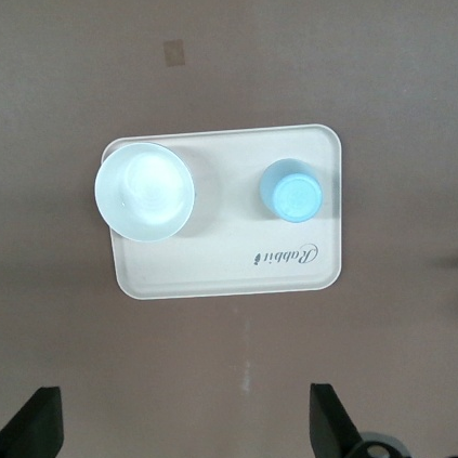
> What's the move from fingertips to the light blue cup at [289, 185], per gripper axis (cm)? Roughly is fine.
right: 9 / up: 9 / forward: 28
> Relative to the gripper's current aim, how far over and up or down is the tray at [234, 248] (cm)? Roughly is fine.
right: 4 / up: 1
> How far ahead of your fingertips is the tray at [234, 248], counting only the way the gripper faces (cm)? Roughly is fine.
41
